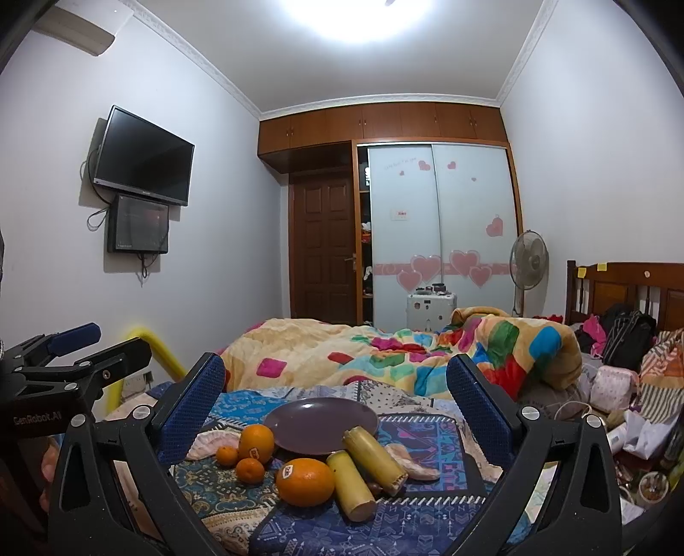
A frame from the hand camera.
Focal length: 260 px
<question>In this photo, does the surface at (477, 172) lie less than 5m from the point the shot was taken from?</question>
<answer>Yes.</answer>
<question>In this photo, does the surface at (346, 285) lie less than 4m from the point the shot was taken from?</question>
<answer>Yes.</answer>
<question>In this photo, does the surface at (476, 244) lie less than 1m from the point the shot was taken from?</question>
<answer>No.</answer>
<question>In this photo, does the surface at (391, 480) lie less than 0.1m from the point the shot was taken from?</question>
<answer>No.</answer>
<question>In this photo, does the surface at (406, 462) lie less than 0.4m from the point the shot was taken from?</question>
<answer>Yes.</answer>
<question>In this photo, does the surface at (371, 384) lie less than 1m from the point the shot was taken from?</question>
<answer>Yes.</answer>
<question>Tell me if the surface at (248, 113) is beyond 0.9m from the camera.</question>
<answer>Yes.</answer>
